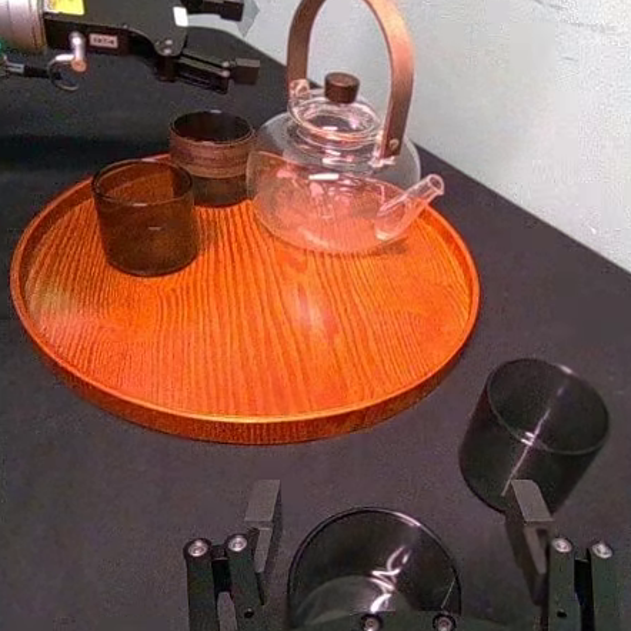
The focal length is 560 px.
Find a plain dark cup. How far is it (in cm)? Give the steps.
Position in the image: (538, 420)
Endpoints: (485, 501), (572, 371)
Size in pixels = √((572 - 485)² + (501 - 371)²) = 156 px
Physical size ≈ 8.6 cm
Distance = focal length × physical size / size in pixels = 560 × 8.6 / 156 = 30.9 cm
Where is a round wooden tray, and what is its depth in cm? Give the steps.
Position in the image: (276, 341)
Endpoints: (14, 299), (468, 337)
Size in pixels = √((468 - 14)² + (337 - 299)²) = 456 px
Physical size ≈ 28.7 cm
Distance = focal length × physical size / size in pixels = 560 × 28.7 / 456 = 35.2 cm
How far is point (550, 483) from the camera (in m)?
0.280
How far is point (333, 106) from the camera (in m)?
0.423
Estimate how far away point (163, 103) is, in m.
0.635
